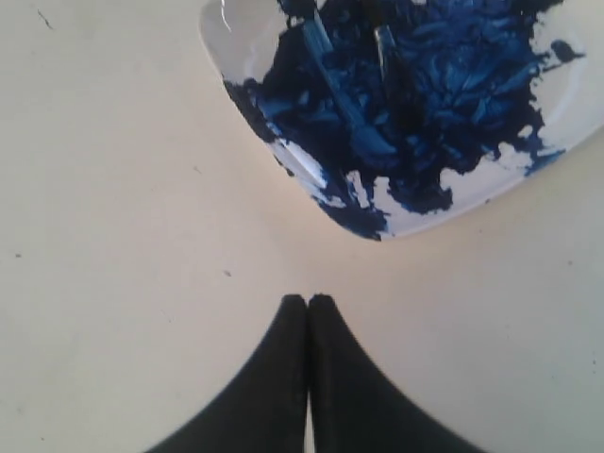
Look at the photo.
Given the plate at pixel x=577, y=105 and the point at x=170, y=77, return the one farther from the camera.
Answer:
The point at x=170, y=77.
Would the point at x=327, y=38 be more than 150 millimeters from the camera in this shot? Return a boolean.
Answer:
True
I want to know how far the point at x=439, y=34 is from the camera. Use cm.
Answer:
32.2 centimeters.
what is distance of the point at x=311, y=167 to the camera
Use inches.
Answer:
11.4 inches.
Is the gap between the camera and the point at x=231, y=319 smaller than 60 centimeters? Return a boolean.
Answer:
True
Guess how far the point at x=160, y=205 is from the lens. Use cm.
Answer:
29.9 centimeters.
